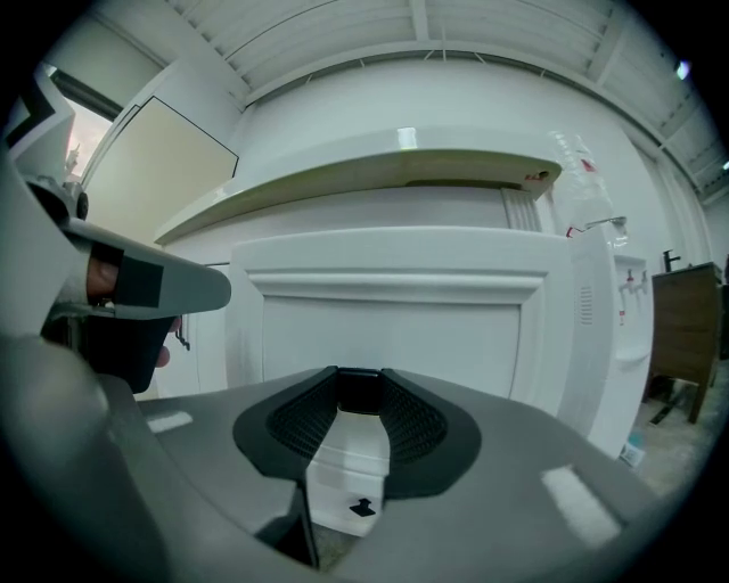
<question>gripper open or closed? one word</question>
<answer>Open</answer>
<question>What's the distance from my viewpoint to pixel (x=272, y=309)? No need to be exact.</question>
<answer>approx. 15 centimetres</answer>
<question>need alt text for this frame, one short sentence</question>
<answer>Fisheye wrist view of a gripper facing a white molded panel in a white room.</answer>
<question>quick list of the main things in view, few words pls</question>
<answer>white panel, long shelf, water dispenser, wooden cabinet, gripper</answer>
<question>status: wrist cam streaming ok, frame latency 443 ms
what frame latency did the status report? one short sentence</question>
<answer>The reported frame latency is 443 ms.</answer>
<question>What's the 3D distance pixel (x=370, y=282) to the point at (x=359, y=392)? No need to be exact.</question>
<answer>approx. 8 centimetres</answer>
